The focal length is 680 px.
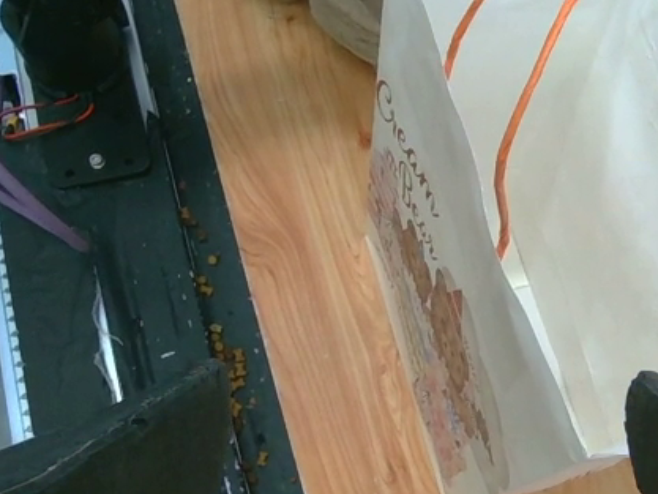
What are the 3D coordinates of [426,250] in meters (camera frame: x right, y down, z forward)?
(0.051, 0.002, 0.347)

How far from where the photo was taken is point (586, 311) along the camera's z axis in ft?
1.33

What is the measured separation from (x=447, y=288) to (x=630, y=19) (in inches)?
5.93

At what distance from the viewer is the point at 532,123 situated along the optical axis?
382 mm

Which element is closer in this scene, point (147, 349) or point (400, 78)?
point (400, 78)

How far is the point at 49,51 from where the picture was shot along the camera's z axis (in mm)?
492

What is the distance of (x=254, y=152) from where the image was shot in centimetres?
54.7

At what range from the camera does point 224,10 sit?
602 mm

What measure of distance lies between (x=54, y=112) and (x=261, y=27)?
17.3 centimetres

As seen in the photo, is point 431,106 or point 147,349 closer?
point 431,106

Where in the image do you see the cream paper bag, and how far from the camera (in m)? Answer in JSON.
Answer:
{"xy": [614, 237], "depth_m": 0.352}

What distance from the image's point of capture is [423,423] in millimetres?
455

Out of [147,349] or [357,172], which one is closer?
[147,349]

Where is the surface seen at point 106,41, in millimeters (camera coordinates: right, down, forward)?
(-151, -142, 520)

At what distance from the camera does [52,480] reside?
0.295 feet

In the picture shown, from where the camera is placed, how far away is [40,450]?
101 millimetres

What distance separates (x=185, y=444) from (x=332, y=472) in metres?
0.34

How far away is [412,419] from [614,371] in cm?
14.4
